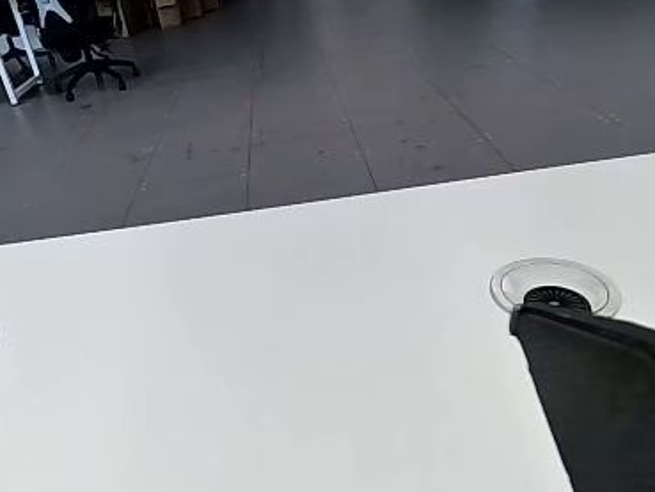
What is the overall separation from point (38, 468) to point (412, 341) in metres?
0.20

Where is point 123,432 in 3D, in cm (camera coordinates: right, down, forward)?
(-10.3, 9.4, 25.7)

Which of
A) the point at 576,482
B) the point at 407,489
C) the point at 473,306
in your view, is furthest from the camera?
the point at 473,306

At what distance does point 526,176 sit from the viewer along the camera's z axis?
446 millimetres

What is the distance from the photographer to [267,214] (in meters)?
0.45

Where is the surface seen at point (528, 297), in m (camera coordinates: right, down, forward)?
(0.113, 0.030, 0.309)

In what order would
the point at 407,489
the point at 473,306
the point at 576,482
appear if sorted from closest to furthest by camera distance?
the point at 576,482 < the point at 407,489 < the point at 473,306

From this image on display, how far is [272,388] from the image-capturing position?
27.2 cm

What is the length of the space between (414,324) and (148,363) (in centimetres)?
15.5

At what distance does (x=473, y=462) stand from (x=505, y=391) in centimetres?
4.4

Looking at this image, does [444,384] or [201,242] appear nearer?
[444,384]

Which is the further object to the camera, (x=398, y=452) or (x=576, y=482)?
(x=398, y=452)

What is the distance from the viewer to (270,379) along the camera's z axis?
0.911 ft

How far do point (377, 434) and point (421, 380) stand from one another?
0.04 metres

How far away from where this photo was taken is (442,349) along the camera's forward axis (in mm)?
282

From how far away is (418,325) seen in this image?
301mm

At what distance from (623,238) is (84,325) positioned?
1.143 ft

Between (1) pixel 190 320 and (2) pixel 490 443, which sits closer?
(2) pixel 490 443

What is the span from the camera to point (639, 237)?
1.151ft

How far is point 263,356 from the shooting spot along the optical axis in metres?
0.29

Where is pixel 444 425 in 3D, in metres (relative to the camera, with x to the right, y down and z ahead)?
(0.053, 0.081, 0.237)

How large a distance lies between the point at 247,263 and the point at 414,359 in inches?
6.10

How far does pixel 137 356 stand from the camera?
1.007ft
